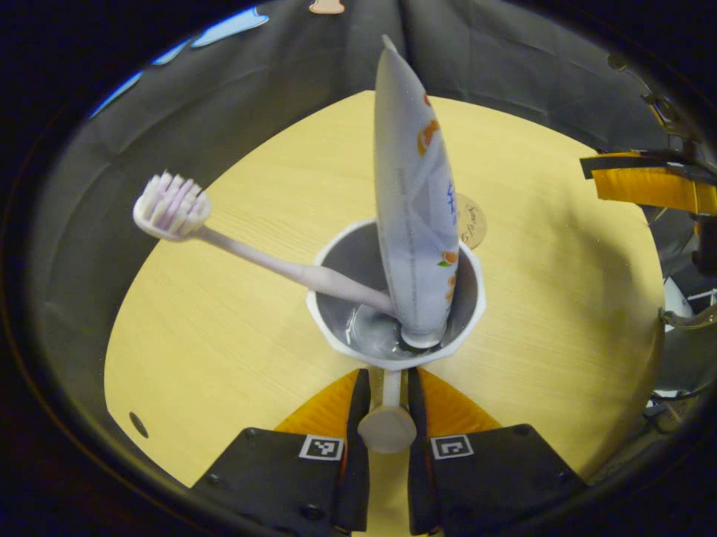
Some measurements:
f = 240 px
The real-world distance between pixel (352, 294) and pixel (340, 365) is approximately 13.7 cm.
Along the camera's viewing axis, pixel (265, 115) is 38.7 cm out.
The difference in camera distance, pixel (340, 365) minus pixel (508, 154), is -12.9 cm.
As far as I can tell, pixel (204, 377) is 21.4 cm from the camera.
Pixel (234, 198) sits 35.0 cm from the camera.
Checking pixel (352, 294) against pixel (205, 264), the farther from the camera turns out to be pixel (205, 264).
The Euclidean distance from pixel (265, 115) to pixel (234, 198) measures 24.5 cm.
